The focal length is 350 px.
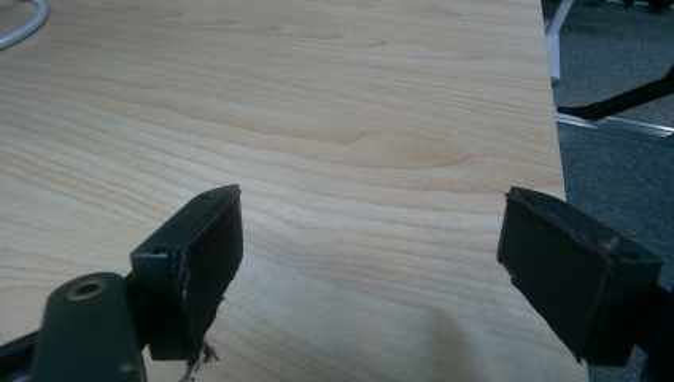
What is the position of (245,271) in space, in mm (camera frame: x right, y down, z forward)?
(-34, 30, 130)

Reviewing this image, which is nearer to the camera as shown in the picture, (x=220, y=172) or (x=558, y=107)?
(x=220, y=172)

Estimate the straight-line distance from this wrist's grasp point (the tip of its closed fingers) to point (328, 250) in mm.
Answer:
31

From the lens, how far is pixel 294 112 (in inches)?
7.56

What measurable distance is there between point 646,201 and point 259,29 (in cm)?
109.8

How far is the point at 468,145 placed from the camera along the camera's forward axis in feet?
0.57

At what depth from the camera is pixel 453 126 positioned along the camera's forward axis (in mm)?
183

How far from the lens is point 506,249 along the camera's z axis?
0.310 feet

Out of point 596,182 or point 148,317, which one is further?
point 596,182

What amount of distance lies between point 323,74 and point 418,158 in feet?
0.29

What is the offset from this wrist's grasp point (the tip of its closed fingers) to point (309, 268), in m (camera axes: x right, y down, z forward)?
(-0.019, 0.023, 0.018)

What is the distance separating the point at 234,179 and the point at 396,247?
0.262ft

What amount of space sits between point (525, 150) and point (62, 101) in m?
0.26

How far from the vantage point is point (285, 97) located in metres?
0.20

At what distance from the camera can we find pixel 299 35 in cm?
25.1

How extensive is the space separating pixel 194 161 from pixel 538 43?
0.783 ft

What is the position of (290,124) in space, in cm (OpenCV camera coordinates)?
(-2.5, -3.5, 18.5)

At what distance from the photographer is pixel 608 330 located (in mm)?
66

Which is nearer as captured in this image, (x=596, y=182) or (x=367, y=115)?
(x=367, y=115)

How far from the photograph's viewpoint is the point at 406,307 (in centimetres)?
12.0

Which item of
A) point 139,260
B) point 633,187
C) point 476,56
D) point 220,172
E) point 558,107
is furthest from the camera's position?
point 558,107

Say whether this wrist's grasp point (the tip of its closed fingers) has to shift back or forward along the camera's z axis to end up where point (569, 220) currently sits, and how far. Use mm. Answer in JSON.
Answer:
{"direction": "back", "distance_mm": 37}

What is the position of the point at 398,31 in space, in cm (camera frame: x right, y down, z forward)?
(4.6, -11.8, 25.4)

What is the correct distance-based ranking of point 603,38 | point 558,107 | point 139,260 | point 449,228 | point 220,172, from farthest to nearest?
point 603,38 > point 558,107 > point 220,172 > point 449,228 > point 139,260

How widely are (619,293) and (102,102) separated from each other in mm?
243

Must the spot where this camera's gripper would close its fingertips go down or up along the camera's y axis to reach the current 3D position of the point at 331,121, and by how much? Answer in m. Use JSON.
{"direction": "up", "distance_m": 0.044}

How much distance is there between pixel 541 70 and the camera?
0.22 m
